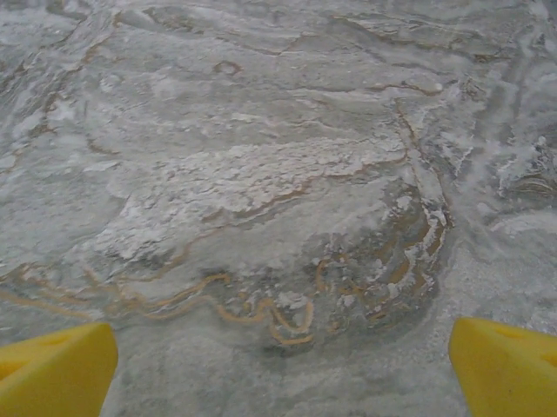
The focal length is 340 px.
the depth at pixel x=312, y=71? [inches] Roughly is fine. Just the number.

8

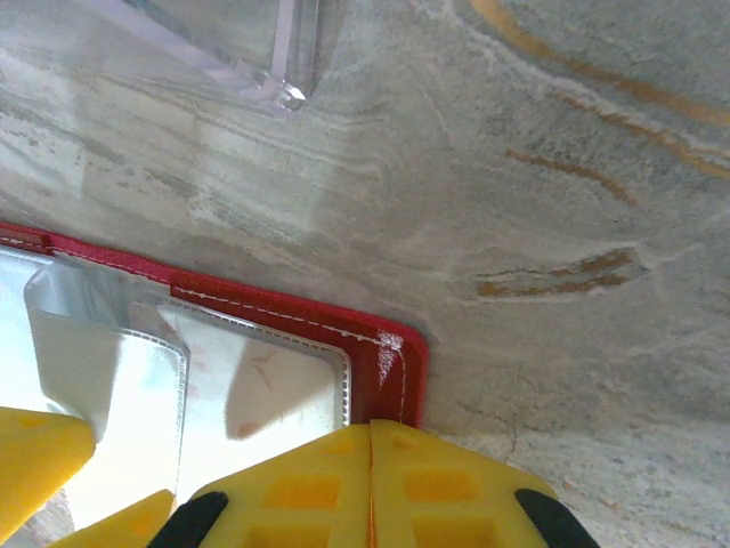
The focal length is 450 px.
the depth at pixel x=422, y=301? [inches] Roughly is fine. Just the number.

3

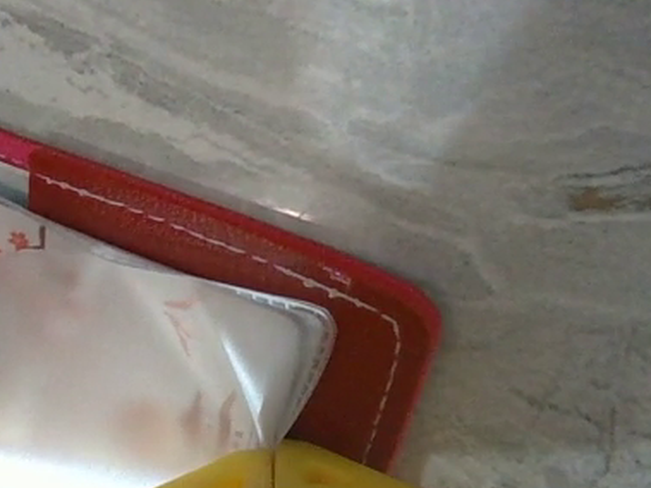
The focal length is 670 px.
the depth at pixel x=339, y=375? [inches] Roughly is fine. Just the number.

3

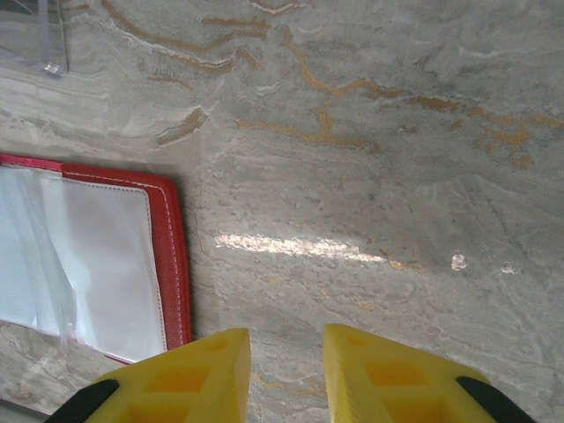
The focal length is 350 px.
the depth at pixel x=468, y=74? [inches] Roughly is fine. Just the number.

3

